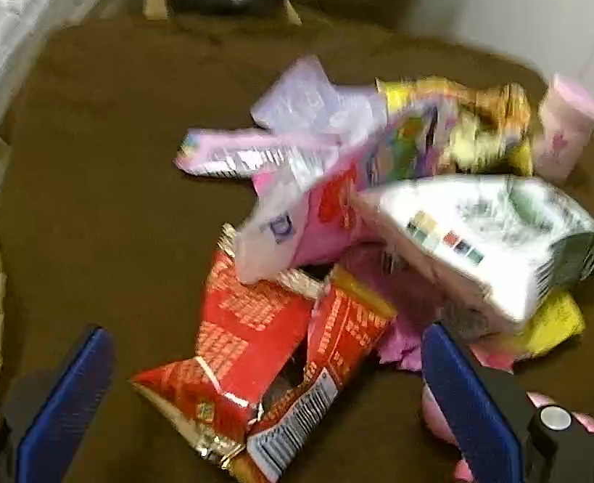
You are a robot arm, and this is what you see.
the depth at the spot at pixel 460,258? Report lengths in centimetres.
~13.6 cm

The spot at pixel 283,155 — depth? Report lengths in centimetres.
~22.3 cm

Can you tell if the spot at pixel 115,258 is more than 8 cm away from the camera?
yep

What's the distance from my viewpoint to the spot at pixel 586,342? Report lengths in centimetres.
~20.6 cm

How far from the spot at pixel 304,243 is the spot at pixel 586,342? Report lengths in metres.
~0.175 m

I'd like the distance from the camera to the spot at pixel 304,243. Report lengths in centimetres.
~16.4 cm

